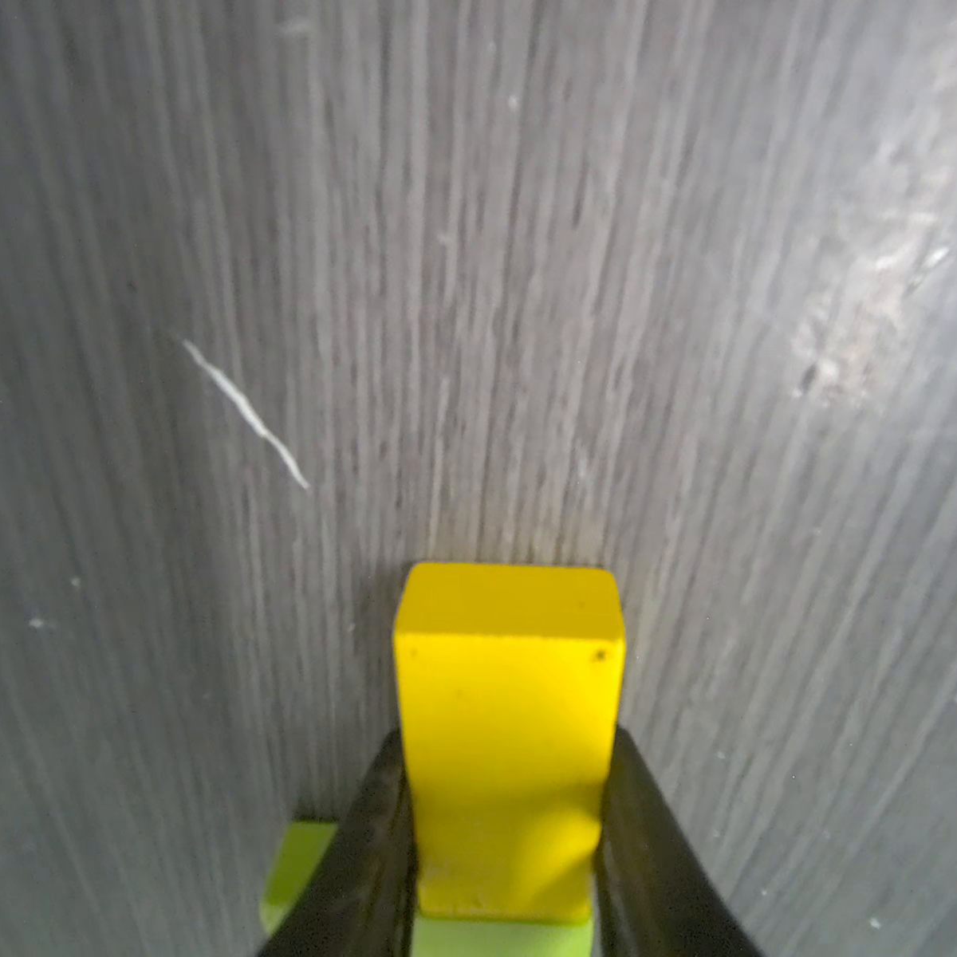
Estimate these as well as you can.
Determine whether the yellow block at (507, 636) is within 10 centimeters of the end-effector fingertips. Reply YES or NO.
YES
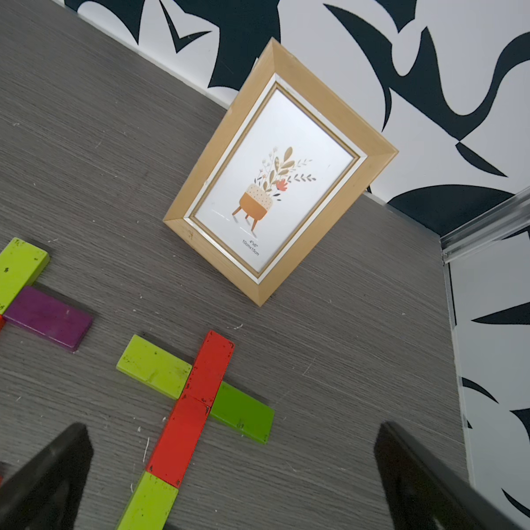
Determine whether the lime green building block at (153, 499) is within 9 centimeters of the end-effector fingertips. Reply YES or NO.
NO
